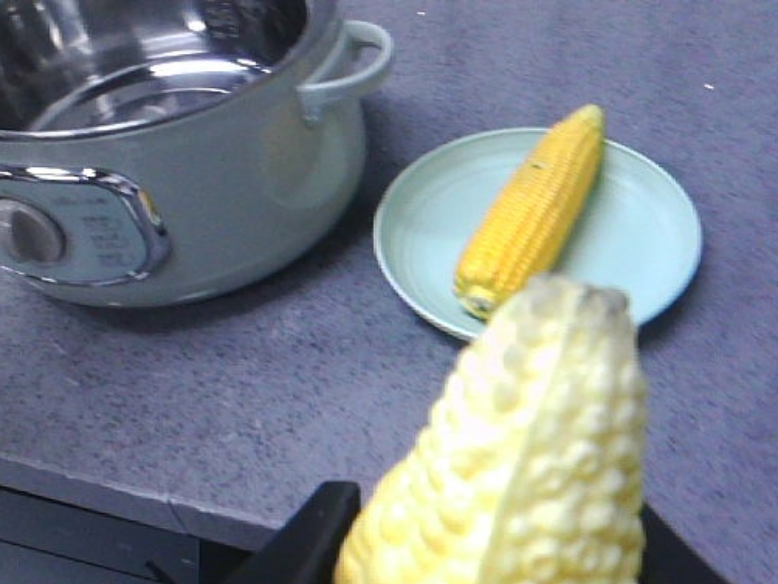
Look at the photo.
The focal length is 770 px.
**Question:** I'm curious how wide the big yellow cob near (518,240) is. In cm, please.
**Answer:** 5 centimeters

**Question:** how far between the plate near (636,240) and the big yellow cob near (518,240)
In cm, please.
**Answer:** 8 centimeters

